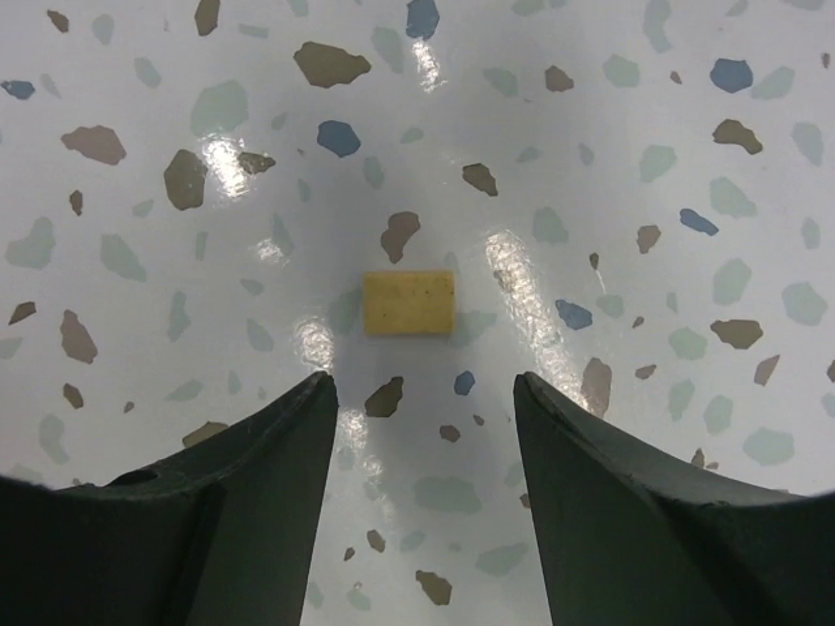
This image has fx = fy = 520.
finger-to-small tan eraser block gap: 4 centimeters
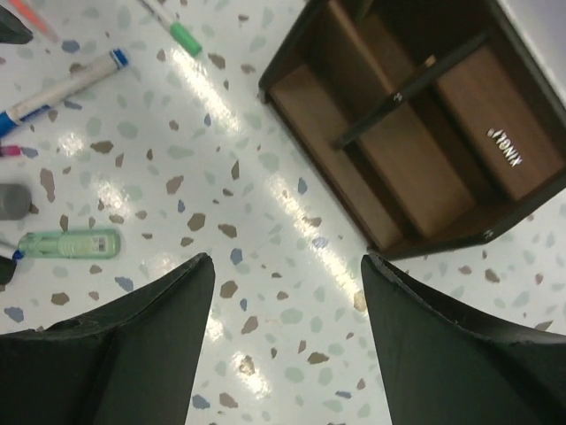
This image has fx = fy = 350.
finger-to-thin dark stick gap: 13 centimeters
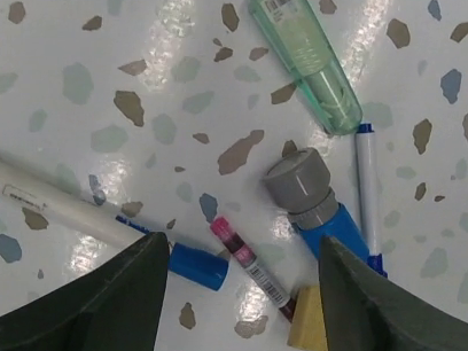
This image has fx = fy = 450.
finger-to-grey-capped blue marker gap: 8 centimeters
